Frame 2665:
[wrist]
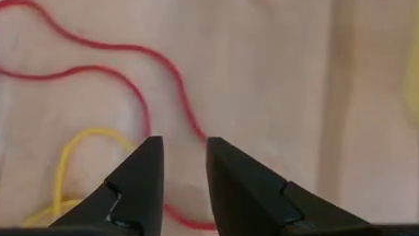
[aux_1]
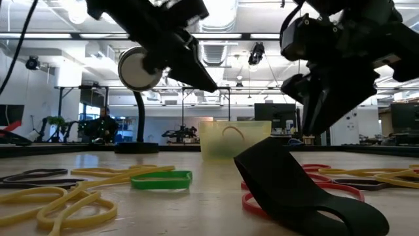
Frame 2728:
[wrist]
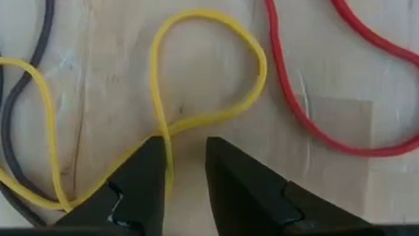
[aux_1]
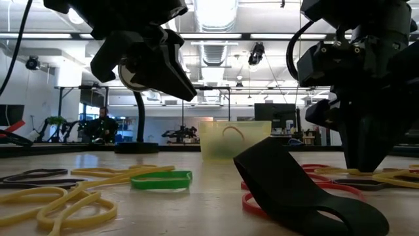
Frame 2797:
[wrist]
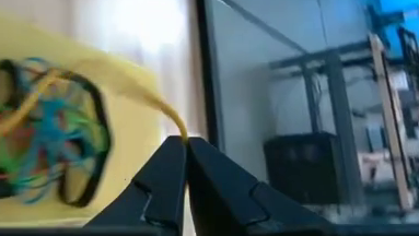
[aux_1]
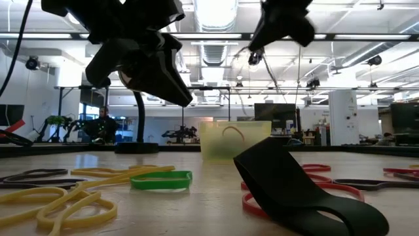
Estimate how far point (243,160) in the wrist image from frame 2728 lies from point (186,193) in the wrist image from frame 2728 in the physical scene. 2.8 centimetres
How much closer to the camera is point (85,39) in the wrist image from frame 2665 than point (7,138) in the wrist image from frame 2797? 7.7 centimetres
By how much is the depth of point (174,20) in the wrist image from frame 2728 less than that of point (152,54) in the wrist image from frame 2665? 4.5 centimetres
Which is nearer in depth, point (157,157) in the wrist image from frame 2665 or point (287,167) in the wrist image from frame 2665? Point (157,157) in the wrist image from frame 2665
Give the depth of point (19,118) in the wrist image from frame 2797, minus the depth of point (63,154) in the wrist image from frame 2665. 8.8 centimetres
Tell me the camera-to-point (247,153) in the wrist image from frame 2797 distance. 256.4 centimetres
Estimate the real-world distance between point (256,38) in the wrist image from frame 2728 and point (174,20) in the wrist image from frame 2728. 2.5 centimetres
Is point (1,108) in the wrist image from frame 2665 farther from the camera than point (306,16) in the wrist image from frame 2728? Yes
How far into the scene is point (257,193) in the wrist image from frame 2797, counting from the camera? 7.5 centimetres
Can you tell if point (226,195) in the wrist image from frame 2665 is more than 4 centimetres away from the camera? Yes
